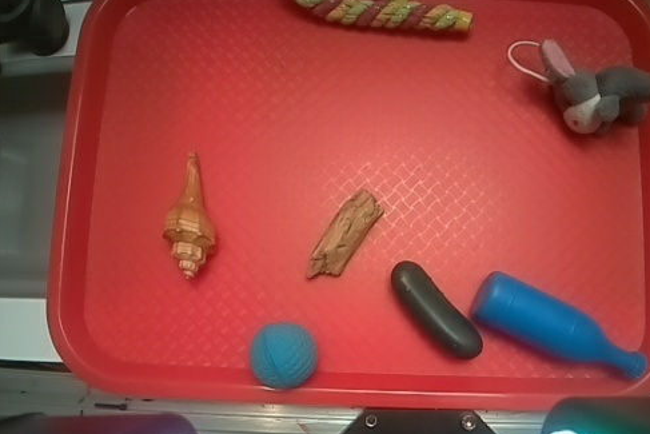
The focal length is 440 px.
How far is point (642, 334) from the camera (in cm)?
30.1
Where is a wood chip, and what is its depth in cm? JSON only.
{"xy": [345, 234], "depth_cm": 29.7}
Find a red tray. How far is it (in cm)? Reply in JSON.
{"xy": [100, 111], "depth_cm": 31.7}
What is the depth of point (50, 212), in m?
0.321
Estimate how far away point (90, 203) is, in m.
0.310
